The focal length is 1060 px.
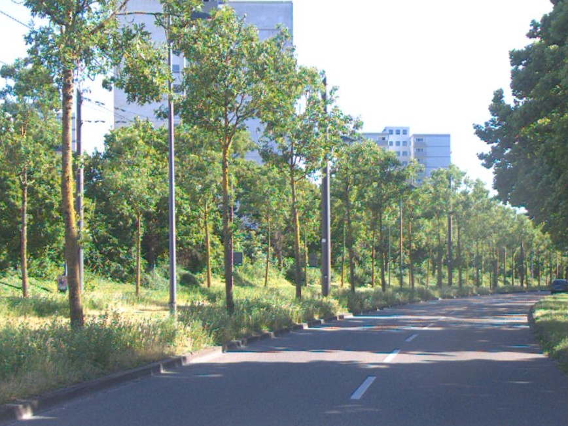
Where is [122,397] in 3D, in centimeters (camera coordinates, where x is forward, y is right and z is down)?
(1307, -201, 218)

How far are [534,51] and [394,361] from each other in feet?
38.1

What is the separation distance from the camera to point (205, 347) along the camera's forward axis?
19590 mm

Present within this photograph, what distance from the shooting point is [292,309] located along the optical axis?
2924 cm

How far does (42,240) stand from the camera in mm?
66103

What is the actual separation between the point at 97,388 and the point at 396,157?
43007mm

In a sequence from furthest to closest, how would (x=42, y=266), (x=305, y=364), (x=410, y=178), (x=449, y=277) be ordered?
(x=449, y=277) → (x=42, y=266) → (x=410, y=178) → (x=305, y=364)

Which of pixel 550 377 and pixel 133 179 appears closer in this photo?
pixel 550 377

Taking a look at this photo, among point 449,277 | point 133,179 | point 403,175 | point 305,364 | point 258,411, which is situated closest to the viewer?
point 258,411

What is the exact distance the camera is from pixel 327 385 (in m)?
14.8

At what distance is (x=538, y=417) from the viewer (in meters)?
11.8

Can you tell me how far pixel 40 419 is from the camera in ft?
36.3

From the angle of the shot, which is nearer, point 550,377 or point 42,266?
point 550,377

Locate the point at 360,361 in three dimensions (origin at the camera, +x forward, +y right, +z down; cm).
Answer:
(1877, 137, 253)

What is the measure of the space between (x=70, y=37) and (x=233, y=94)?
35.3ft

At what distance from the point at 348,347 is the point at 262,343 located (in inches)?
89.9

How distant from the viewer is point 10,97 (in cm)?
3736

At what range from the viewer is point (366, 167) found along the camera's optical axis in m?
45.1

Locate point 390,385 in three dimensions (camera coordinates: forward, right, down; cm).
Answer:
(1502, 154, 236)

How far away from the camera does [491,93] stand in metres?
47.9

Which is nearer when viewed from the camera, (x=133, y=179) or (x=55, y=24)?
(x=55, y=24)

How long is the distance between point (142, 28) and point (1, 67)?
839 inches

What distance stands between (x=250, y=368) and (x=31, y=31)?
650 cm
